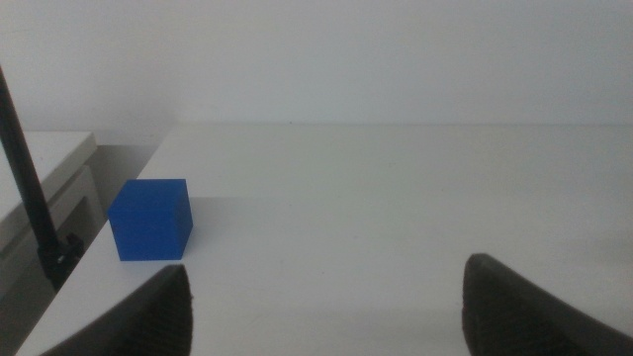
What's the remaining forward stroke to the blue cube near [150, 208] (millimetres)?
229 mm
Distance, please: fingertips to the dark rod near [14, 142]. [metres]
0.421 m
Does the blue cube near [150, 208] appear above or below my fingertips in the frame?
above
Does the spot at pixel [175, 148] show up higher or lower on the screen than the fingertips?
higher
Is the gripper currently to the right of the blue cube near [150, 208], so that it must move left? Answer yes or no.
yes
